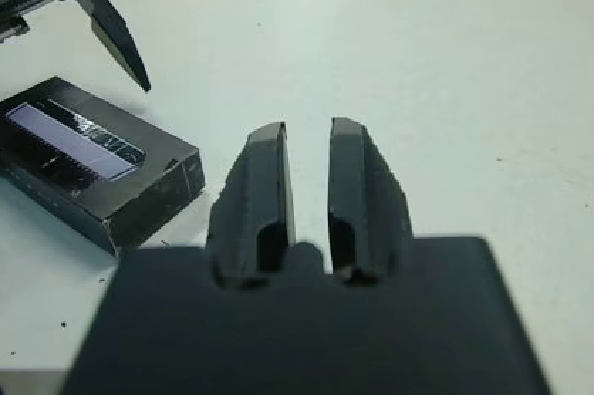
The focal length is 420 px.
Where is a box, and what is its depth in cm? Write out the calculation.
Position in the image: (103, 168)
Opposite edges: (44, 208), (115, 107)
Span in the image = √((115 - 44)² + (208 - 107)²) = 123 px
Actual span ≈ 6.2 cm
Depth = focal length · actual span / span in the image = 420 · 6.2 / 123 = 21.2 cm
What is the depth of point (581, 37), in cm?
39.5
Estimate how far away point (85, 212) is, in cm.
17.5
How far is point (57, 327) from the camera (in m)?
0.16
